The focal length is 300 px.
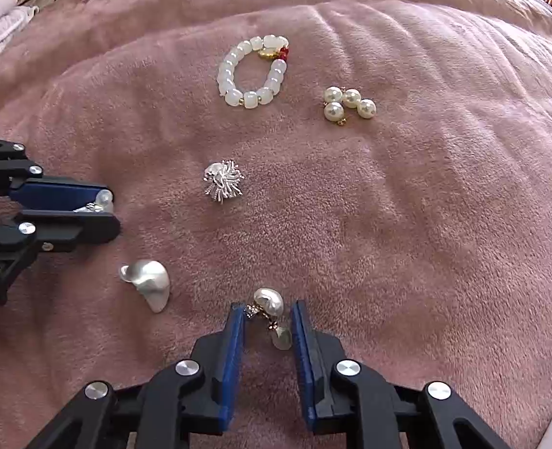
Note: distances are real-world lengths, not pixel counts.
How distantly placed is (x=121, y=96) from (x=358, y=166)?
0.161m

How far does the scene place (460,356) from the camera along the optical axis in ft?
0.348

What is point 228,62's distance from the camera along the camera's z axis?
0.602ft

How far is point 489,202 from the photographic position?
5.39 inches

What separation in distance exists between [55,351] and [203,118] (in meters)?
0.155

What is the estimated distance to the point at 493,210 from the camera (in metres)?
0.135

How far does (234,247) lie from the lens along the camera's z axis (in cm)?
13.4

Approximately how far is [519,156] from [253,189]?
180mm

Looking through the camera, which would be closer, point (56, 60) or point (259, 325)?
point (259, 325)

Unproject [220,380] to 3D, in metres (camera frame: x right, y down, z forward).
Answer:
(-0.015, 0.042, 0.073)

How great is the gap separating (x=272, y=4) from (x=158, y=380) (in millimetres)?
318

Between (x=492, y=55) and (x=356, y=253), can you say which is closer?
(x=356, y=253)

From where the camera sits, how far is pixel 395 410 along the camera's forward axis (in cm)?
6.4

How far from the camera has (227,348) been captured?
0.087 meters

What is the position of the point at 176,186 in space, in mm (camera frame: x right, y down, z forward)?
(-51, -20, 148)

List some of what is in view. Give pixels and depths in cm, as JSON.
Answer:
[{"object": "pearl drop earring", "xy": [271, 313], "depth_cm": 11.8}]

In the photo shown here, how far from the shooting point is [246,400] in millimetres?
107

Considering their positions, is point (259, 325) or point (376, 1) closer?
point (259, 325)
